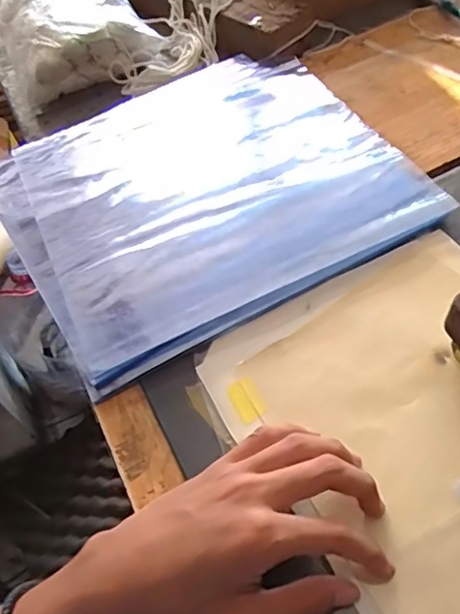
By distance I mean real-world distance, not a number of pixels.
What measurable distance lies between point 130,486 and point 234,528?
97 millimetres

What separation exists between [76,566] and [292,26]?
0.541 metres

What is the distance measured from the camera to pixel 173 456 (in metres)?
0.380

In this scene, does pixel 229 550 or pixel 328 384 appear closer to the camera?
pixel 229 550

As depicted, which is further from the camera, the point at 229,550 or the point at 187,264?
the point at 187,264

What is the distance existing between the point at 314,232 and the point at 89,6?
0.417 meters

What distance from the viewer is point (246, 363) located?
40.2 cm

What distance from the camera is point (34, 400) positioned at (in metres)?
1.367

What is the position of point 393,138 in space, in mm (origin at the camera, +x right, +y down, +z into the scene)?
(157, -162, 530)

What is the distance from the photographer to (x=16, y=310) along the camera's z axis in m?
1.298

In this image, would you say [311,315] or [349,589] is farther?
[311,315]

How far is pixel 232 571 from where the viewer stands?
0.294 metres

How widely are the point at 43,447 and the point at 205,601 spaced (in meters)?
1.087

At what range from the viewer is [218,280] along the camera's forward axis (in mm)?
427

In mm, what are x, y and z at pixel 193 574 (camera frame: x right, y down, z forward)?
(-18, 133, 298)

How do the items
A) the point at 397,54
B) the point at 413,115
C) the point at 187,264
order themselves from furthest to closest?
the point at 397,54 > the point at 413,115 > the point at 187,264

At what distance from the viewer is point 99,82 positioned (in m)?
0.628

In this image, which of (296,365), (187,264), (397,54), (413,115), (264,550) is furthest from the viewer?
(397,54)

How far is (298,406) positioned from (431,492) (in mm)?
94

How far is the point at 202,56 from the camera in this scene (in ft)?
2.089

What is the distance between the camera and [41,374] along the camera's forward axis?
48.52 inches

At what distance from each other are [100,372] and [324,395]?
0.154 metres

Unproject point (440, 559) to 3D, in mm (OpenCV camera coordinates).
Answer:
(116, 137, 323)
